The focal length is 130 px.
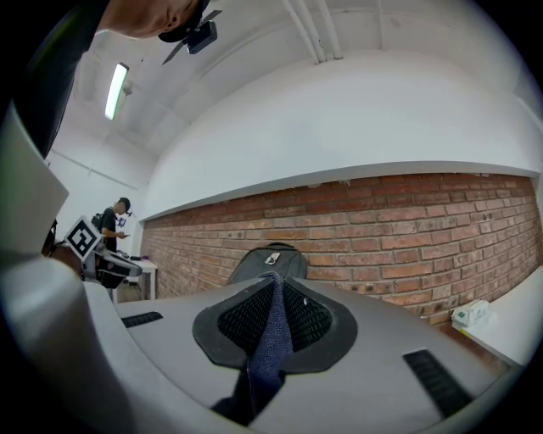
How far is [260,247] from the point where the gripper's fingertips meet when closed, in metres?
0.490

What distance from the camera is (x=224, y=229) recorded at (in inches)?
32.24

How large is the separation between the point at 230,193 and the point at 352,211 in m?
0.643

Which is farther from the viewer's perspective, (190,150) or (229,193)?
(190,150)

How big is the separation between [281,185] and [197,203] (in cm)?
70.9

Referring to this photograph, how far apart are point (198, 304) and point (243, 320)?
28mm

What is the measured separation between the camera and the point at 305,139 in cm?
52.9

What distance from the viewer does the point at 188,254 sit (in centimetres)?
94.1

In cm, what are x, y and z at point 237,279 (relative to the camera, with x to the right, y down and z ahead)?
(-15.2, 23.9, 44.4)

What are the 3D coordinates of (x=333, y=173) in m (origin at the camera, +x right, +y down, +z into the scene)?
(0.226, -0.172, 0.478)

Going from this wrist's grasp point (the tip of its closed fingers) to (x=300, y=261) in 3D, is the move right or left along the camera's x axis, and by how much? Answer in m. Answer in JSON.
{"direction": "right", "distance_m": 0.092}

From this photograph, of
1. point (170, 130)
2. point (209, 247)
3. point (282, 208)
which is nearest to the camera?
point (282, 208)

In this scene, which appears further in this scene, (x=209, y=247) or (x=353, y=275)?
(x=209, y=247)

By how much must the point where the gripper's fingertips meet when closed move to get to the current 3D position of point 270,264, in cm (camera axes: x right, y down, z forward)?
(-2.1, 13.7, 37.2)

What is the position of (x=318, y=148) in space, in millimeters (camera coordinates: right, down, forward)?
(172, -283, 489)

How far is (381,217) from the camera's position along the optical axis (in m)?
0.450

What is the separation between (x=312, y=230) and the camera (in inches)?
22.37

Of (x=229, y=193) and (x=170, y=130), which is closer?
(x=229, y=193)

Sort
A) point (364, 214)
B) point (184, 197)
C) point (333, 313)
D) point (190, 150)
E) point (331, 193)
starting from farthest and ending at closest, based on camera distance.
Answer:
1. point (190, 150)
2. point (184, 197)
3. point (331, 193)
4. point (364, 214)
5. point (333, 313)

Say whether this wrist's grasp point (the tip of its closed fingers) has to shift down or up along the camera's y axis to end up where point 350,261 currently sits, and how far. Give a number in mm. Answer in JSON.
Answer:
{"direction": "down", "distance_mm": 131}

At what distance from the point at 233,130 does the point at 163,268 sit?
1.635 m

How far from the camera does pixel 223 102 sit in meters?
1.243

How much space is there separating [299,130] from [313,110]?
15.5 centimetres

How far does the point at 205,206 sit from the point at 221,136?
592 millimetres

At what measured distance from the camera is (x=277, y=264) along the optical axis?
1.523 feet

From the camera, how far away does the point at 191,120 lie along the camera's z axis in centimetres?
170.6

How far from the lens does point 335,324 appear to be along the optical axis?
0.042m
